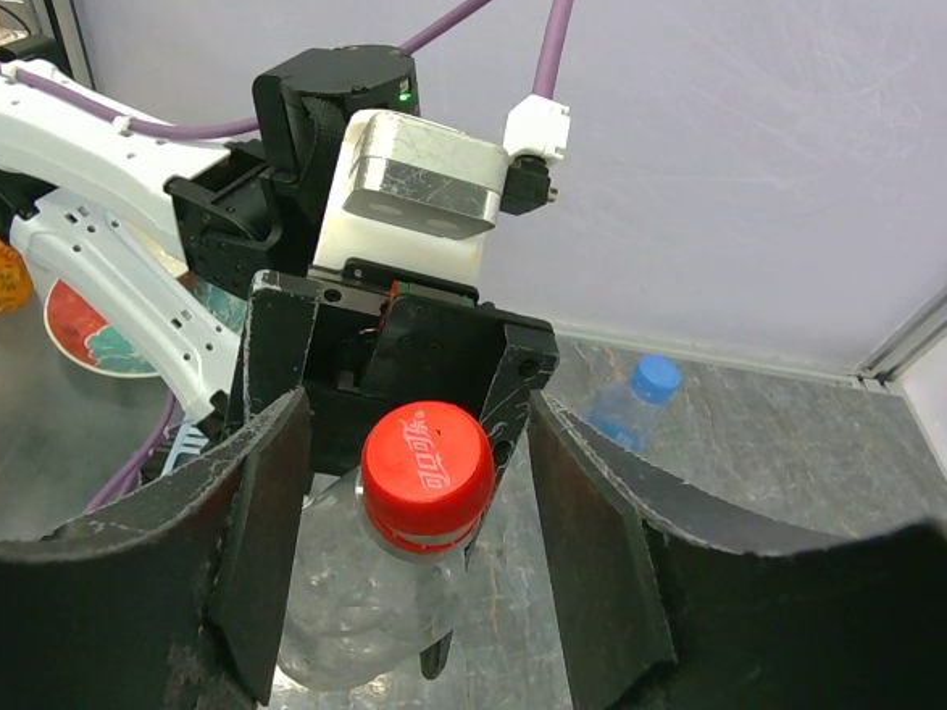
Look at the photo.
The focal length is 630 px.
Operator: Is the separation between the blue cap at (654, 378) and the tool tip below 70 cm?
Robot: Yes
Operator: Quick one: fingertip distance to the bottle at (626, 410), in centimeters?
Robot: 37.1 cm
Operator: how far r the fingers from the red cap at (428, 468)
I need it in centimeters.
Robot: 1.7 cm
